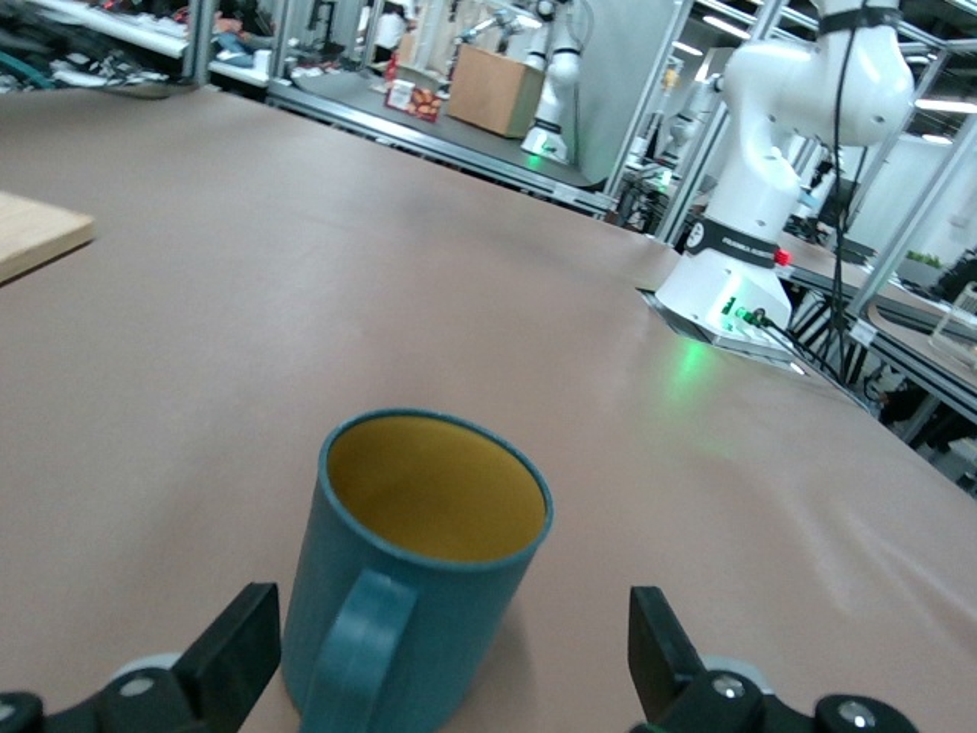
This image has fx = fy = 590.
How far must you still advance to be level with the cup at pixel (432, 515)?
roughly 72 mm
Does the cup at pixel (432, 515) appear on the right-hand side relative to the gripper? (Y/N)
N
